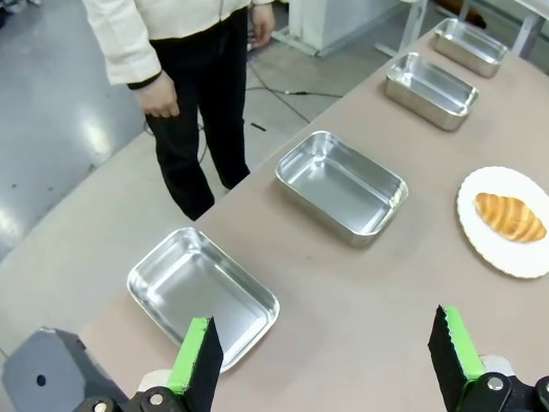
Checking: how far is pixel (439, 77) from my camera right now? Measure in cm.
Answer:
73.4 centimetres
So which is further, pixel (350, 334) or pixel (427, 15)?
Answer:
pixel (427, 15)
From the camera's point of view, is pixel (348, 301) or pixel (96, 168) farther away?
Answer:
pixel (96, 168)
Checking: how far is pixel (436, 394) from my camera right now? Measure in cm.
Answer:
43.0 centimetres
From the camera, how far is pixel (310, 391)? Measure in cm.
Answer:
44.1 centimetres
how far between pixel (350, 334) and pixel (436, 394)
Measure in cm.
Answer:
14.9 centimetres
